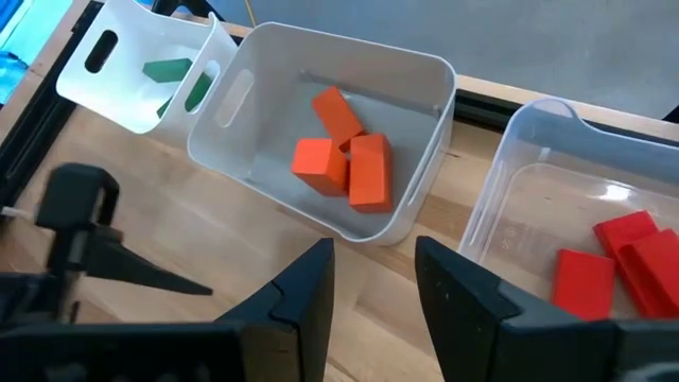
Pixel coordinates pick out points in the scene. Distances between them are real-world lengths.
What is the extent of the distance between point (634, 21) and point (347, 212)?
131.8cm

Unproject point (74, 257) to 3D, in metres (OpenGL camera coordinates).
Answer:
(-0.160, -0.038, -0.202)

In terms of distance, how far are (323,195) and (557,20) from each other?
126.8cm

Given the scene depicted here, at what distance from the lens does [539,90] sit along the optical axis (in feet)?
3.657

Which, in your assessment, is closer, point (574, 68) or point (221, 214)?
point (221, 214)

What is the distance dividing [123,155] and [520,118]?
0.458 m

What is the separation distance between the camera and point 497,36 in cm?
122.1

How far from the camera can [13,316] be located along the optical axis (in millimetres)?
183

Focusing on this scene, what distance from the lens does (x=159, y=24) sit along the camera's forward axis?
16.66 inches

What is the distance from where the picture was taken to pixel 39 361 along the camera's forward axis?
37 mm

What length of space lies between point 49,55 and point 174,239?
0.464m

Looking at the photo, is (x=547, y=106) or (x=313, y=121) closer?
(x=547, y=106)

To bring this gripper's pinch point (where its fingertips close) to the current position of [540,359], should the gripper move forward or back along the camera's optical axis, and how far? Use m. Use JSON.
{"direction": "back", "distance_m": 0.061}

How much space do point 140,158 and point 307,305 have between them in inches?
17.54

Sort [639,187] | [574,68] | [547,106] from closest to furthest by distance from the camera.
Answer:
[547,106]
[639,187]
[574,68]

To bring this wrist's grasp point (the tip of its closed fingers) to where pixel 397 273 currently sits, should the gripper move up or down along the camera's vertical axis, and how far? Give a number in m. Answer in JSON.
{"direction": "down", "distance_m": 0.048}

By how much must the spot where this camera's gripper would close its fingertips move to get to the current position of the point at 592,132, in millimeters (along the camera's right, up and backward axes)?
(144, 56, -104)

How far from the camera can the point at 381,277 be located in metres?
0.288

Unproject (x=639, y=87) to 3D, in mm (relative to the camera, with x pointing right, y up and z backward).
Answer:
(882, 315, -1021)

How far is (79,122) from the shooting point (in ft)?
1.630

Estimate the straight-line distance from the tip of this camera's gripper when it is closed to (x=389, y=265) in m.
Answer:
0.187

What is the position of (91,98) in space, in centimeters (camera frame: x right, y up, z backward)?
(-30.2, 11.3, -40.7)

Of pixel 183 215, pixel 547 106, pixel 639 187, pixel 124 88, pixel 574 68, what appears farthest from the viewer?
pixel 574 68

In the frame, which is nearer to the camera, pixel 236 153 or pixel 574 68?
pixel 236 153

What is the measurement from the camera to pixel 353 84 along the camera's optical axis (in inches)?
12.90

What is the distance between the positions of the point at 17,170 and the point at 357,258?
0.521 m

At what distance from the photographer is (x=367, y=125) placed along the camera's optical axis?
0.327 meters
